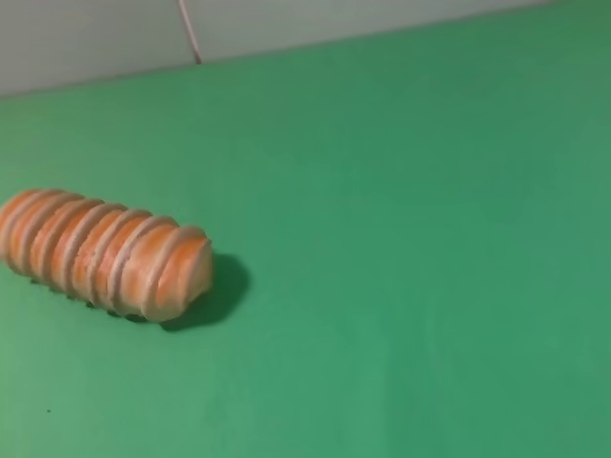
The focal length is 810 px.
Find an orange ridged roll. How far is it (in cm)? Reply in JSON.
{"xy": [126, 261], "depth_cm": 44.3}
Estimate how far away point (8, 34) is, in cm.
58.9
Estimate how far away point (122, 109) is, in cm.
60.5
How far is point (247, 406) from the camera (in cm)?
42.2
